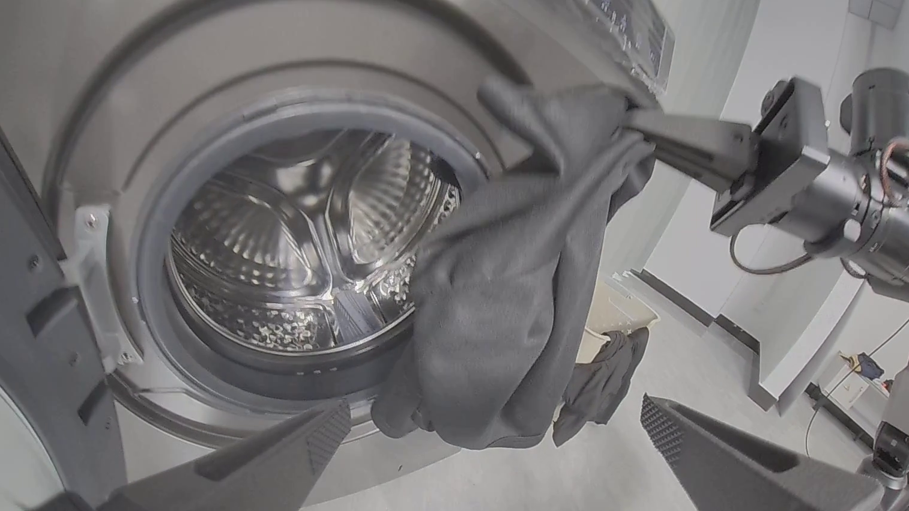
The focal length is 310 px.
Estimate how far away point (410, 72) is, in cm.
18.8
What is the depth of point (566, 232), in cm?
14.9
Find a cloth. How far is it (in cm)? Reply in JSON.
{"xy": [503, 277], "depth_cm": 14.5}
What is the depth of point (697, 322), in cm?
207.2
